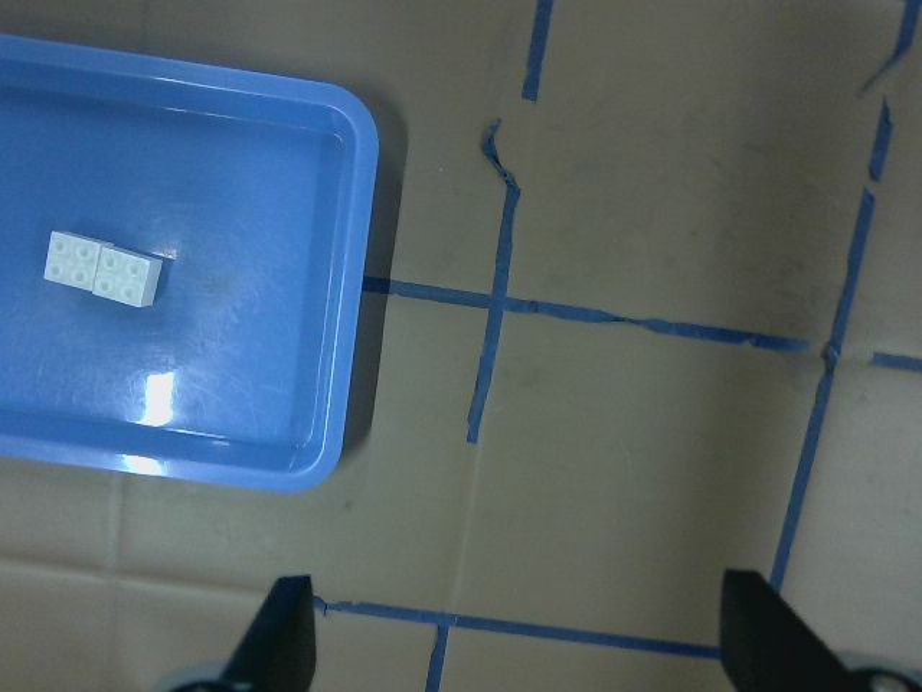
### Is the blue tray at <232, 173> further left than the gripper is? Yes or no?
yes

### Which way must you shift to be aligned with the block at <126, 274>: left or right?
left

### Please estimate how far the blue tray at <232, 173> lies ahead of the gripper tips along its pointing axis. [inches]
approximately 11.8in

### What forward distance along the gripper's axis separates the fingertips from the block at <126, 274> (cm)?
approximately 28.4cm

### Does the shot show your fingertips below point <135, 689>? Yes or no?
no

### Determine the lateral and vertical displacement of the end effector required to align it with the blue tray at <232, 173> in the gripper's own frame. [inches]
6.5in to the left, 5.5in up

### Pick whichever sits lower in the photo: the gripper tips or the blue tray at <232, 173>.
the gripper tips

